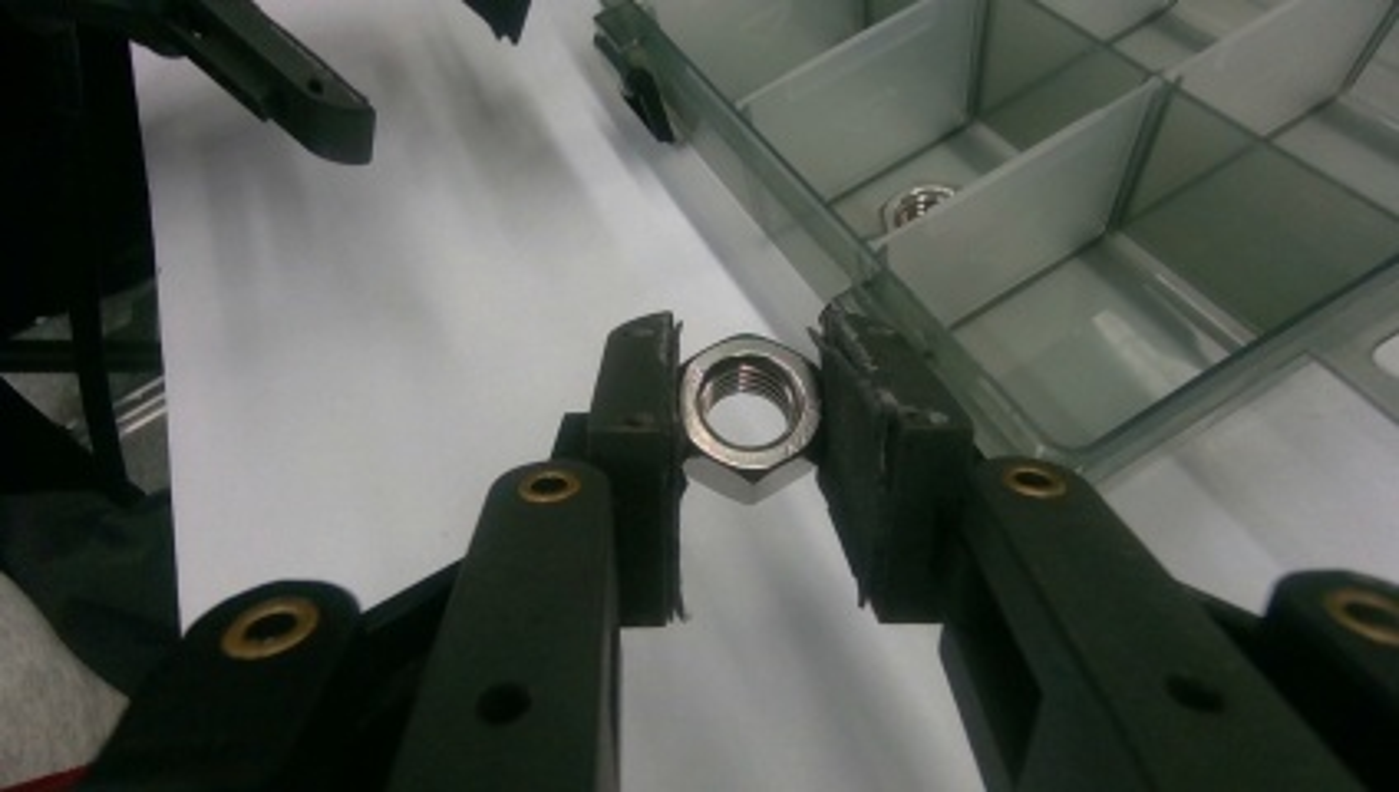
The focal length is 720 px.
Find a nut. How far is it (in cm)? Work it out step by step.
Pixel: (744, 364)
Edge pixels: (750, 338), (750, 503)
Size in the image = 503 - 338 = 165 px
Actual size ~ 2.3 cm
Depth = focal length * actual size / size in the image = 720 * 2.3 / 165 = 10.0 cm
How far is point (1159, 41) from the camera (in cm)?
18.6
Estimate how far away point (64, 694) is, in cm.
19.4
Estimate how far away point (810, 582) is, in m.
0.14
